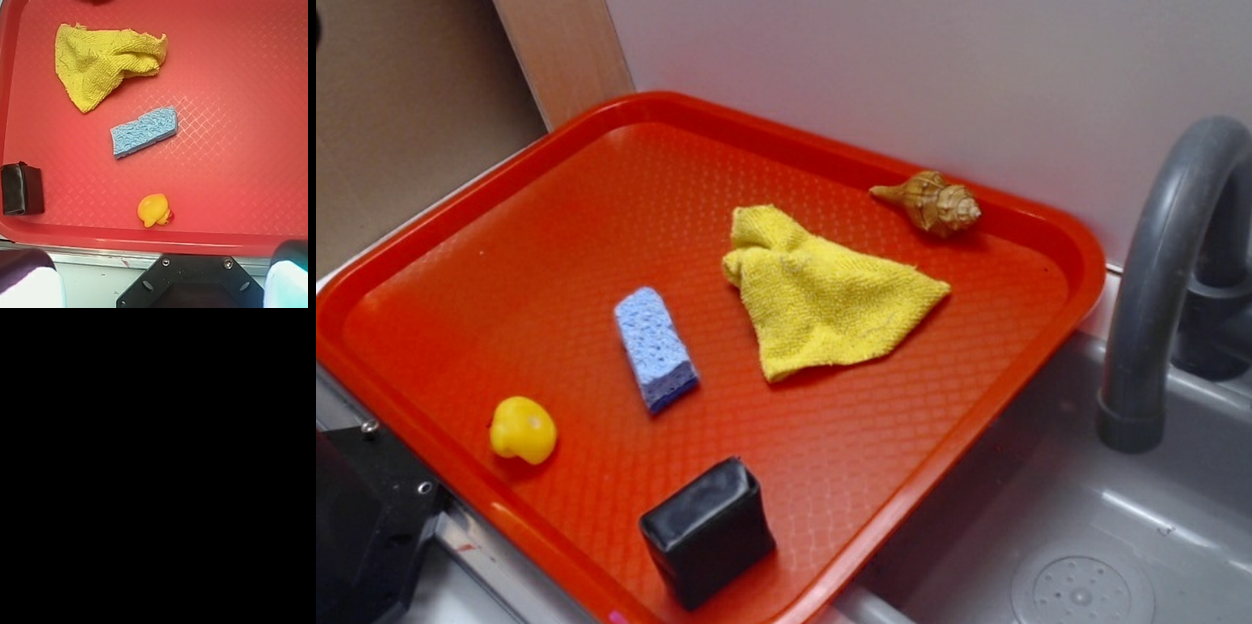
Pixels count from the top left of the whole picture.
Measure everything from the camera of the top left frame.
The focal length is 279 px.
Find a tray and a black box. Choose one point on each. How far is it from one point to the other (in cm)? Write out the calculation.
Tray: pixel (278, 129), depth ≈ 31.6 cm
Black box: pixel (23, 188), depth ≈ 29.3 cm
Offset in the image plane ≈ 29.0 cm
Depth offset = 31.6 - 29.3 = 2.3 cm
Straight-line distance = √(offset in the image plane² + depth offset²) = √(29.0² + 2.3²) = 29.1 cm
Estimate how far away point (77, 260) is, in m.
0.314
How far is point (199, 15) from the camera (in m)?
0.330
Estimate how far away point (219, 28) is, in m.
0.328
